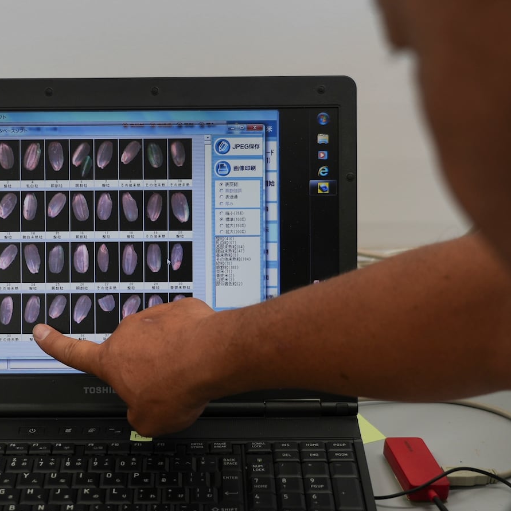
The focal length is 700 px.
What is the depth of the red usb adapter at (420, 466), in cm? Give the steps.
Edges: (393, 437), (432, 501)
Real size ≈ 7.4 cm
Size in the image = √((432 - 393)² + (501 - 437)²) = 75 px
Depth = focal length · real size / size in the image = 700 · 7.4 / 75 = 69.1 cm
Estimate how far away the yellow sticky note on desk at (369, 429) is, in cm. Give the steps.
Edges: (357, 415), (384, 439)
Real size ≈ 4.1 cm
Size in the image = √((384 - 357)² + (439 - 415)²) = 36 px
Depth = focal length · real size / size in the image = 700 · 4.1 / 36 = 79.7 cm
